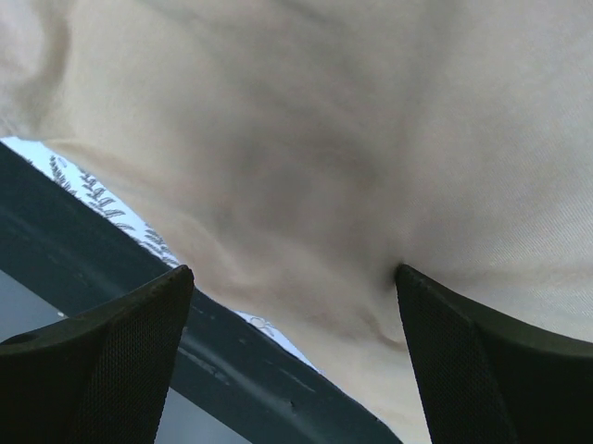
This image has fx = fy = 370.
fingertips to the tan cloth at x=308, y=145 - 2.0in
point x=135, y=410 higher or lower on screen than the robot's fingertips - lower
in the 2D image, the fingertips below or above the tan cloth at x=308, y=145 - below
